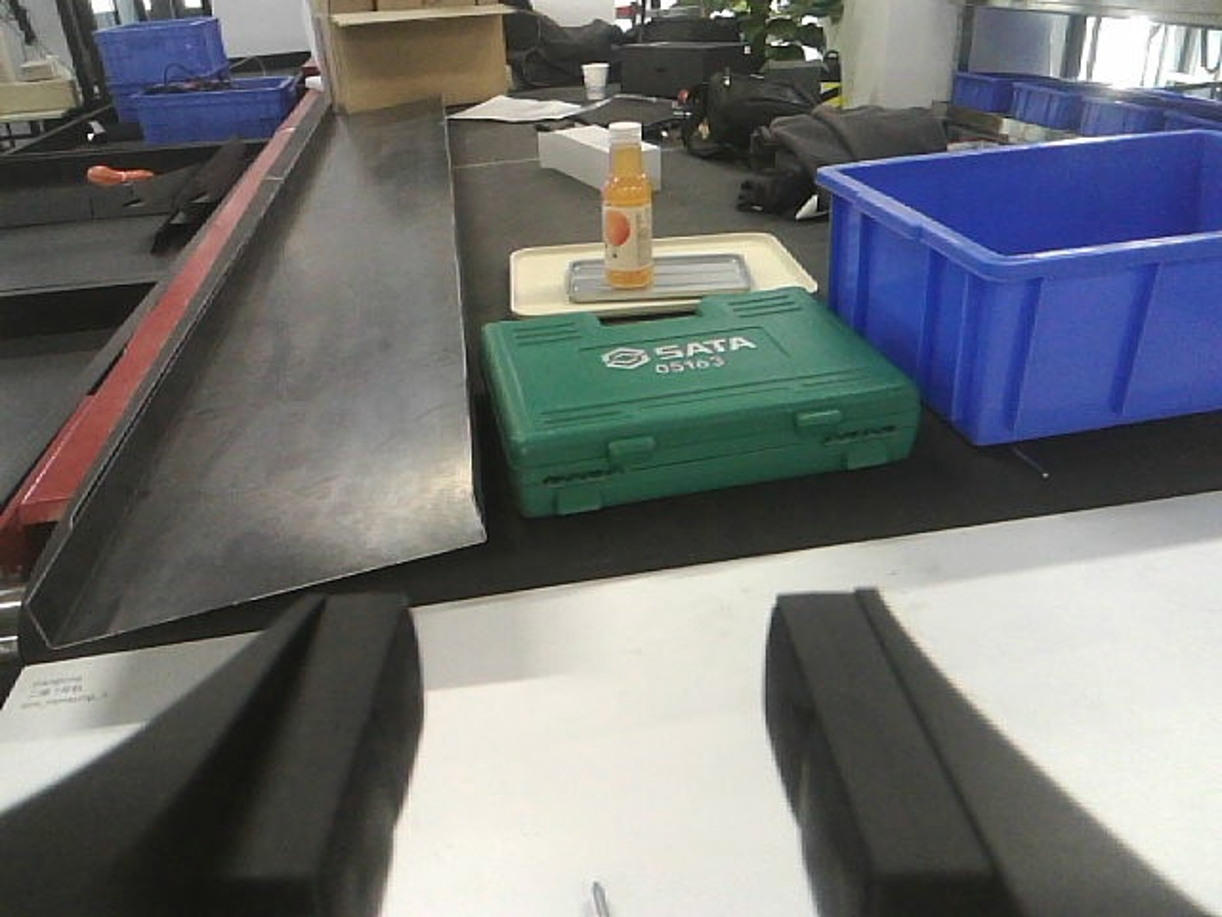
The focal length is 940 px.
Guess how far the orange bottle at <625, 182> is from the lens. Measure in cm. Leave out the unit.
113.5
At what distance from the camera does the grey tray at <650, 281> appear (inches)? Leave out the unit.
46.7
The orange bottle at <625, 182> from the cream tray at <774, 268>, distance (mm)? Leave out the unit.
233
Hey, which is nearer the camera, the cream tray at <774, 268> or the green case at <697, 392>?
green case
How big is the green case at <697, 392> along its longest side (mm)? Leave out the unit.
330
